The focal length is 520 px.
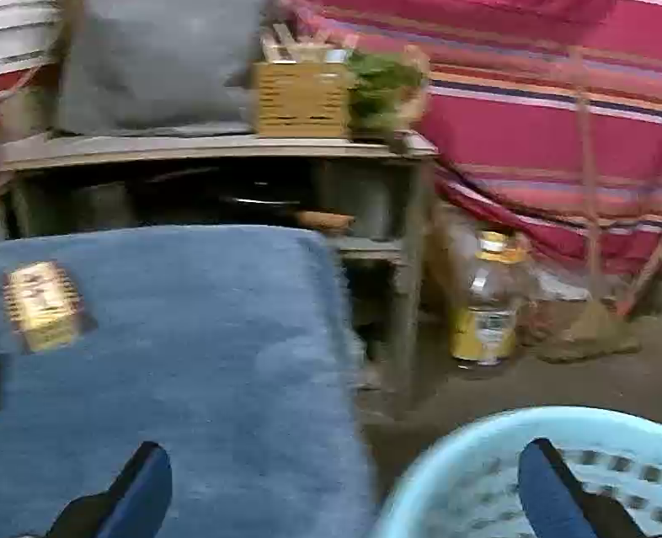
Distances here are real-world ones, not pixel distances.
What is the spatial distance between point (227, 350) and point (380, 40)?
3.260 feet

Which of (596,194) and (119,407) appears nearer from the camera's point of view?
(119,407)

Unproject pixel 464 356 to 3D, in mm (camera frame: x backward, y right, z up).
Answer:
(-1149, 305, -198)

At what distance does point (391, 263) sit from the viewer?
0.94 meters

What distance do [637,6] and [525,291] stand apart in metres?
0.86

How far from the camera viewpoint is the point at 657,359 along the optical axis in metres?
1.21

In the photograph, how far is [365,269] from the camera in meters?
1.08

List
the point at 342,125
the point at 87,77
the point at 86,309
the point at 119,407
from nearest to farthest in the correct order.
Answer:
the point at 119,407, the point at 86,309, the point at 342,125, the point at 87,77

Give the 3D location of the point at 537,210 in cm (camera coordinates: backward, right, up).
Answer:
(-129.5, 54.5, 16.1)

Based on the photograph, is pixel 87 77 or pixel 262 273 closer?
pixel 262 273

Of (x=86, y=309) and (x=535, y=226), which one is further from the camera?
(x=535, y=226)

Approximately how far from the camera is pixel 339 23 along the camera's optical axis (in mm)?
1097

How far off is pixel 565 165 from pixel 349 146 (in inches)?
29.30

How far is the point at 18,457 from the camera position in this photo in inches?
9.46

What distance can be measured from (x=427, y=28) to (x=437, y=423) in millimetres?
892

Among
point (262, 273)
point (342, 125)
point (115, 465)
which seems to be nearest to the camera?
point (115, 465)

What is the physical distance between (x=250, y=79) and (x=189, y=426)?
71.7 centimetres

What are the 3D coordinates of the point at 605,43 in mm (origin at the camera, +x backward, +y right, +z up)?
(-1153, 725, 615)

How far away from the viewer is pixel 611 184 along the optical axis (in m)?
1.27

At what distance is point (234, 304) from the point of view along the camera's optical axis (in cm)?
39.9

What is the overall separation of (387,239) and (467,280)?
304 millimetres

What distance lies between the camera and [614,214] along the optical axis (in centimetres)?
130.2

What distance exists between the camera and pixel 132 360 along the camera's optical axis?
32.9cm
